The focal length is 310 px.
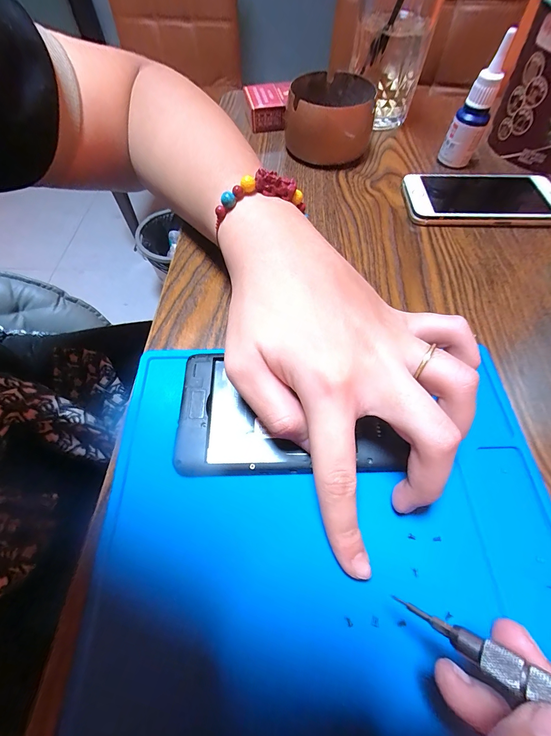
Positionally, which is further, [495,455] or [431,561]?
[495,455]

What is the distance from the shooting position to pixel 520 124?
0.982 feet

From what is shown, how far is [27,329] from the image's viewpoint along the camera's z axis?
0.508 metres

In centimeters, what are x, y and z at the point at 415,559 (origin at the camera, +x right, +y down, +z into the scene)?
(6.8, 9.2, 14.9)

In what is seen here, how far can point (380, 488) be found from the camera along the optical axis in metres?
0.164

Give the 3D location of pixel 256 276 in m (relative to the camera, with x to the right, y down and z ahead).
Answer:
(-0.010, -0.047, 0.159)

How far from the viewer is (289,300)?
149mm

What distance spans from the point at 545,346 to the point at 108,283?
1.526 meters

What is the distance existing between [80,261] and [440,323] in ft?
5.257

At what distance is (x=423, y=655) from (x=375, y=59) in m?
0.469

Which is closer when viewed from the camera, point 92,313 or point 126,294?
point 92,313

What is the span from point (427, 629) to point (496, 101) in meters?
0.425

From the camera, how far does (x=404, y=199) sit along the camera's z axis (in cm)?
28.3

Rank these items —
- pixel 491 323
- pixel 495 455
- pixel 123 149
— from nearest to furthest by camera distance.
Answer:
pixel 495 455 → pixel 491 323 → pixel 123 149

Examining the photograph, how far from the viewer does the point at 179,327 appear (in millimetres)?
217

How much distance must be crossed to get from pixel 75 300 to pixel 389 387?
0.591 meters

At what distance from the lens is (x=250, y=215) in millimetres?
171

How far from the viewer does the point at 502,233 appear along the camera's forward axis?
0.269 meters

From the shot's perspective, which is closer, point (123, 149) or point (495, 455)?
point (495, 455)

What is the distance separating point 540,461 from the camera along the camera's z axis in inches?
6.80

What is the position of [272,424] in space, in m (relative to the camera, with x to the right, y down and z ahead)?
(-0.001, 0.028, 0.151)

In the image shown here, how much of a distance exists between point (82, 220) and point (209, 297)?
1.514 meters

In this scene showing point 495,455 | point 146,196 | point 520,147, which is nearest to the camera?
point 495,455
